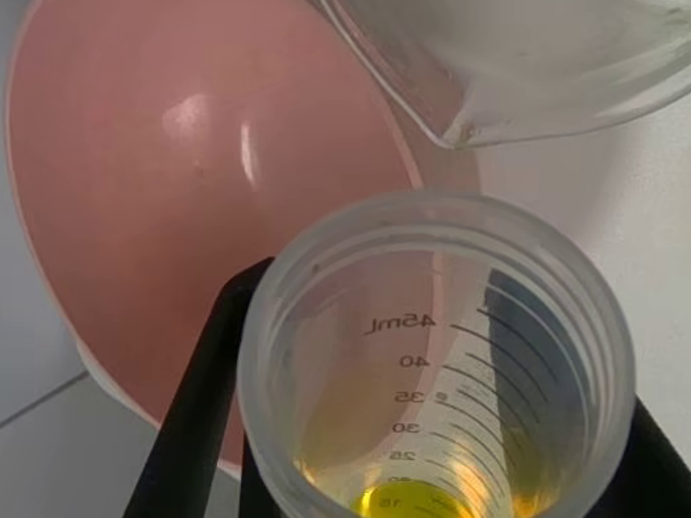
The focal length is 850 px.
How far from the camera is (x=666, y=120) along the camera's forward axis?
22.6 cm

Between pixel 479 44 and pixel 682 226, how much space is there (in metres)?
0.075

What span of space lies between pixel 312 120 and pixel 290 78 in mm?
14

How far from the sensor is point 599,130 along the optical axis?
236 millimetres

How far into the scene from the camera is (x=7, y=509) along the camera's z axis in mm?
422

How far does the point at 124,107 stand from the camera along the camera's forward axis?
0.269 meters

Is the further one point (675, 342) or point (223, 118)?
point (223, 118)

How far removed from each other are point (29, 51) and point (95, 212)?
0.194 feet

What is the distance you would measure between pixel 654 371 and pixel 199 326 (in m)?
0.146

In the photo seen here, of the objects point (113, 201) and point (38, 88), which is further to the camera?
point (113, 201)

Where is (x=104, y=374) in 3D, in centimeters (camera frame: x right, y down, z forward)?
(-7.8, 3.7, 27.0)

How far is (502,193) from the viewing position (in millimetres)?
260

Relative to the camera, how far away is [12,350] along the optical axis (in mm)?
384

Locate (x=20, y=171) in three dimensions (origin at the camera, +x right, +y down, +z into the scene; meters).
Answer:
(-0.099, -0.027, 0.259)

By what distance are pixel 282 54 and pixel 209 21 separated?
24mm

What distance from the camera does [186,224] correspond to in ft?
0.955

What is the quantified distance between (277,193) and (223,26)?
0.060m

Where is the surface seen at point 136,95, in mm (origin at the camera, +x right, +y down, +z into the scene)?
(-66, -51, 268)

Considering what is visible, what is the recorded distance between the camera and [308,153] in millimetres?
274

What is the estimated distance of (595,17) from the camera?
22.4 centimetres
